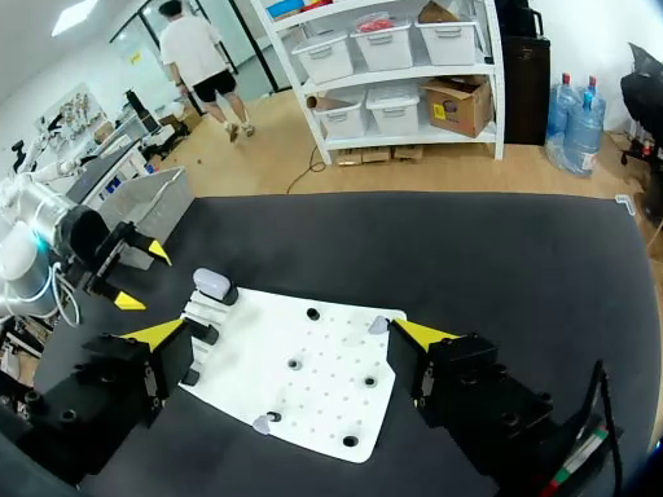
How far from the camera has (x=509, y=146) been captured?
1.388 meters

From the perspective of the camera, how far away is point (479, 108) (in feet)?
3.868

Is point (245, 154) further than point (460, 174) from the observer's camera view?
Yes

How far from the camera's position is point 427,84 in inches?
48.56

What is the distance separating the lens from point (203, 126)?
3314mm

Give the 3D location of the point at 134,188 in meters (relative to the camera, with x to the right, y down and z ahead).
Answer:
(-0.556, -0.164, 0.617)

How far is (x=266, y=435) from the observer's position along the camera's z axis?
22.8 cm

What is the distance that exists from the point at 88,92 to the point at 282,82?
10.020 feet

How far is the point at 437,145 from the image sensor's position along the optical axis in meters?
1.591

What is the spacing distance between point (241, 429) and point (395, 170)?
5.126ft

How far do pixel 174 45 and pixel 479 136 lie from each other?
7.510ft

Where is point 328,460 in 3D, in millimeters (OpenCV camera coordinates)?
(4, 199, 200)

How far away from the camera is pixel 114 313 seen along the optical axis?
0.404 m

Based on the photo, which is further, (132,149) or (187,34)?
(187,34)

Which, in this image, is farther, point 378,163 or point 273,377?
point 378,163

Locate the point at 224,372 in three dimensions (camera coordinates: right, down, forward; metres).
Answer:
(-0.120, 0.147, 0.280)

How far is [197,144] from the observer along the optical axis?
9.555 ft

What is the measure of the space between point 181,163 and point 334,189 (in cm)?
211.0

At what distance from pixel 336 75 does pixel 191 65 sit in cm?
134.4

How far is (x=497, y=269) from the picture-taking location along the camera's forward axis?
268mm

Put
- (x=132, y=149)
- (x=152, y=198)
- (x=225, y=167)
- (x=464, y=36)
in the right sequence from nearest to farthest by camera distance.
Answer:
(x=152, y=198) < (x=464, y=36) < (x=132, y=149) < (x=225, y=167)

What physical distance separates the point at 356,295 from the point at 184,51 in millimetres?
2332

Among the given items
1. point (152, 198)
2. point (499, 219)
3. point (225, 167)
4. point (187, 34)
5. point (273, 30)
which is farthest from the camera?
point (225, 167)
